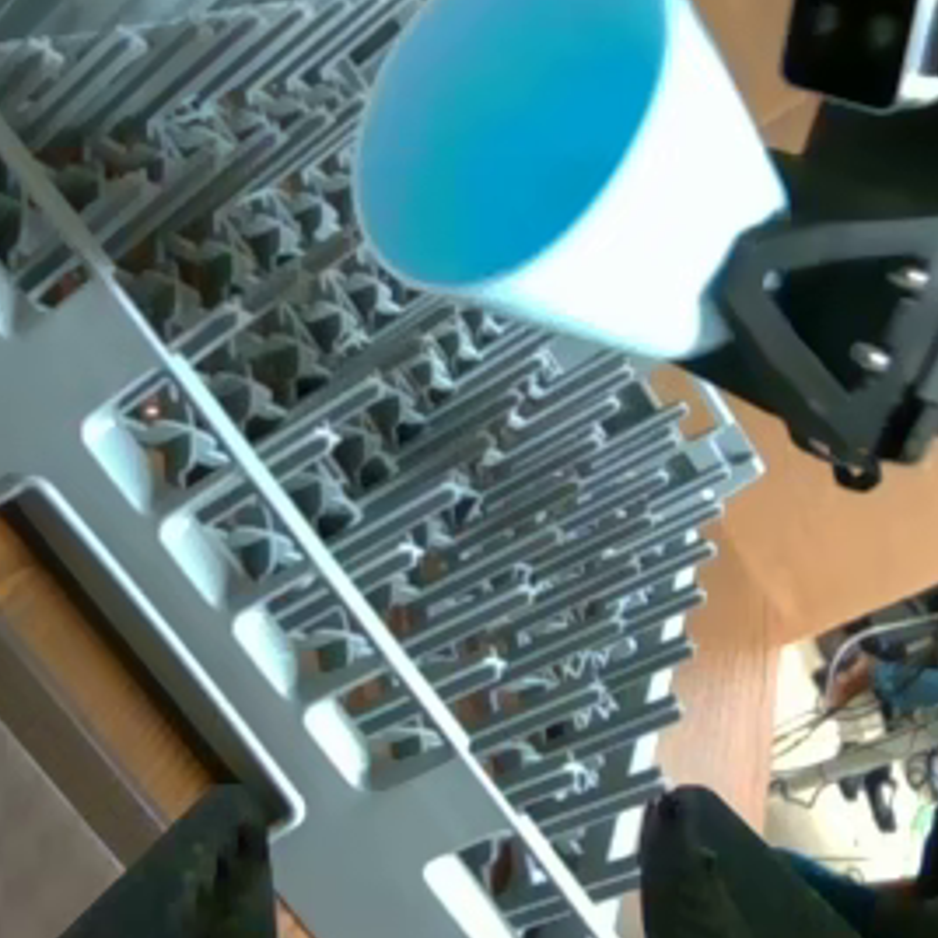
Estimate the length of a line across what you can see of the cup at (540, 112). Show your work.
Physical size ≈ 9.0 cm
Endpoints: (386, 66), (781, 186)
Apparent size = √((781 - 386)² + (186 - 66)²) = 413 px
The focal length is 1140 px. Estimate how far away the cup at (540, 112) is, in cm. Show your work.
Distance = focal length · physical size / apparent size = 1140 · 9.0 / 413 = 24.8 cm
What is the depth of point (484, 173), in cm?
24.4
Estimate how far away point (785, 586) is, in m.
1.016
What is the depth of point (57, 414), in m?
0.358
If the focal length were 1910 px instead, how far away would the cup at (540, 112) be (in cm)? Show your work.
Distance = focal length · physical size / apparent size = 1910 · 9.0 / 413 = 41.6 cm
